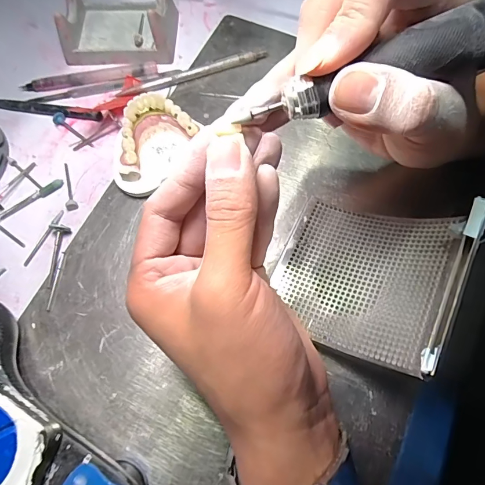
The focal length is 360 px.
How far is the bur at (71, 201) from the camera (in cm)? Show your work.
Edges: (64, 163), (76, 209)
Real span across the view ≈ 3.8 cm
Apparent span = √((76 - 64)² + (209 - 163)²) = 48 px
Depth = focal length · real span / apparent span = 360 · 3.8 / 48 = 28.5 cm
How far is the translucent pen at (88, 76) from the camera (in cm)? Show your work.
Edges: (19, 87), (157, 67)
Real span across the view ≈ 12.4 cm
Apparent span = √((157 - 19)² + (87 - 67)²) = 139 px
Depth = focal length · real span / apparent span = 360 · 12.4 / 139 = 32.1 cm
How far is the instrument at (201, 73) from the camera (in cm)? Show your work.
Edges: (116, 96), (266, 52)
Real span across the view ≈ 13.9 cm
Apparent span = √((266 - 116)² + (96 - 52)²) = 156 px
Depth = focal length · real span / apparent span = 360 · 13.9 / 156 = 32.1 cm
